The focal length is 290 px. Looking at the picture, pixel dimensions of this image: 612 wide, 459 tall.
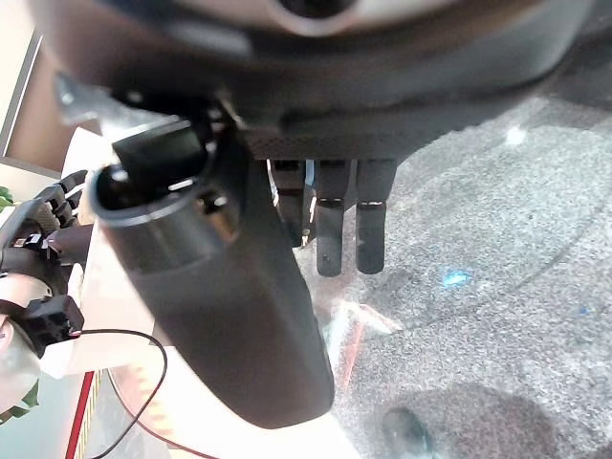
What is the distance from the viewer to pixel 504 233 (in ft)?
1.472

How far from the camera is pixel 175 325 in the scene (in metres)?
0.067

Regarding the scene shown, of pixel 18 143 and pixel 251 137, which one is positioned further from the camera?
pixel 18 143

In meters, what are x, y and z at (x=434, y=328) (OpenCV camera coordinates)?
(0.215, 0.147, 0.479)

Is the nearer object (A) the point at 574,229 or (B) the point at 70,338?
(B) the point at 70,338

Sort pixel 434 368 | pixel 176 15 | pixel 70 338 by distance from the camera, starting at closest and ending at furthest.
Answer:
pixel 176 15
pixel 70 338
pixel 434 368

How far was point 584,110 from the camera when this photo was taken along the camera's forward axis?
0.414 meters

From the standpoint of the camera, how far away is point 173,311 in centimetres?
6.5

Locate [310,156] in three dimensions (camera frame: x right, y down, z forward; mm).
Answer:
(2, -24, 83)

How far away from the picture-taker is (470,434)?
413 mm

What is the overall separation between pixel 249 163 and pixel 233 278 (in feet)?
0.092

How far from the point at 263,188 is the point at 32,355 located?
0.337m

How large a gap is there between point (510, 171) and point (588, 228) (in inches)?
5.20

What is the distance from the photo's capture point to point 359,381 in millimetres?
551

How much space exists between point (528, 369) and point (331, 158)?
0.465m

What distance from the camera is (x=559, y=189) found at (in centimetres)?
42.0

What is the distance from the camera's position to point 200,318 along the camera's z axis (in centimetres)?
6.8

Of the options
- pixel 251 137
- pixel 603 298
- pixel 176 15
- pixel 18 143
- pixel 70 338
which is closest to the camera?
pixel 176 15

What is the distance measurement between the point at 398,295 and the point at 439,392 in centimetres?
16.3

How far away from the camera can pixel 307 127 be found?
0.246 ft

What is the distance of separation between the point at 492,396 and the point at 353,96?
1.617 ft

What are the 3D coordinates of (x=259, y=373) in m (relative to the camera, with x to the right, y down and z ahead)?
(-0.013, 0.038, 0.083)

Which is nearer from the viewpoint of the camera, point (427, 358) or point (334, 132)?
point (334, 132)
